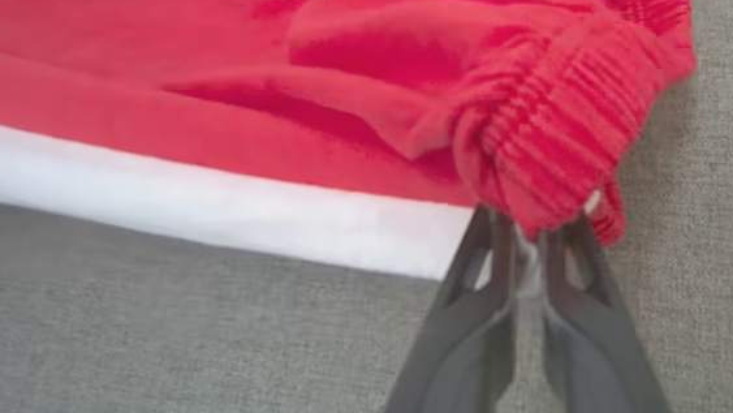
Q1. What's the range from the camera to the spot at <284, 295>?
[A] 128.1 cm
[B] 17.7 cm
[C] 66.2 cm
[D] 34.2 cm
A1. [B]

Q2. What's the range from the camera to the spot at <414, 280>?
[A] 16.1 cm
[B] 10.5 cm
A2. [A]

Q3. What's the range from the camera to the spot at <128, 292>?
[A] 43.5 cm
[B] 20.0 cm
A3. [B]

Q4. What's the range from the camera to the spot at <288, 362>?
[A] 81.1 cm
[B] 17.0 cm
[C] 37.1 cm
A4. [B]

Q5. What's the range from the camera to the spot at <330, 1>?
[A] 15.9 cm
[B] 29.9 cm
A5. [A]

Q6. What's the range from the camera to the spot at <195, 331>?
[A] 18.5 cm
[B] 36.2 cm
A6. [A]

